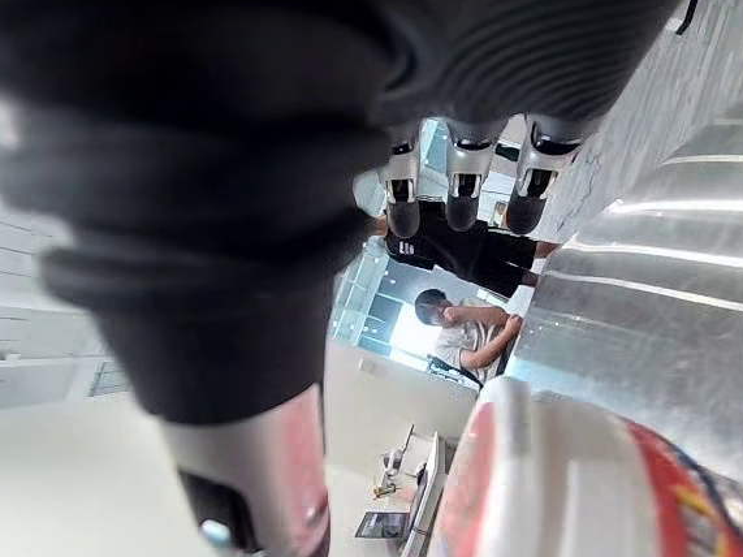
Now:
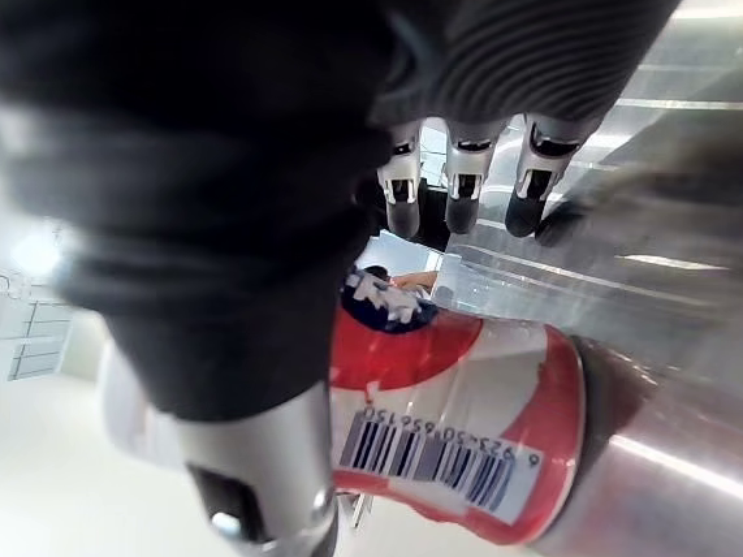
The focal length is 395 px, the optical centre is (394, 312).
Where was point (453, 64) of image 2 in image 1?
on the gripper
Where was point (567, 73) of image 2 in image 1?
on the gripper
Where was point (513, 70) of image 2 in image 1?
on the gripper
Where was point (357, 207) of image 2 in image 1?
on the gripper
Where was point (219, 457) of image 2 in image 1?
on the gripper
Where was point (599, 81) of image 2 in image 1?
on the gripper
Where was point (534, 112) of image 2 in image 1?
on the gripper
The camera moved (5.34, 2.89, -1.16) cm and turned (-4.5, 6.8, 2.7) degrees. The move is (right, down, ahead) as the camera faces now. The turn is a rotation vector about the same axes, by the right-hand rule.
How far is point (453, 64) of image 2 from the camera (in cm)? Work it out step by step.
In image 1: it moves with the camera, so can't triangulate
Depth ~ 6.9 cm
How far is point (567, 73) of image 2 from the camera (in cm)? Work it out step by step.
In image 1: it moves with the camera, so can't triangulate
Depth ~ 7.4 cm
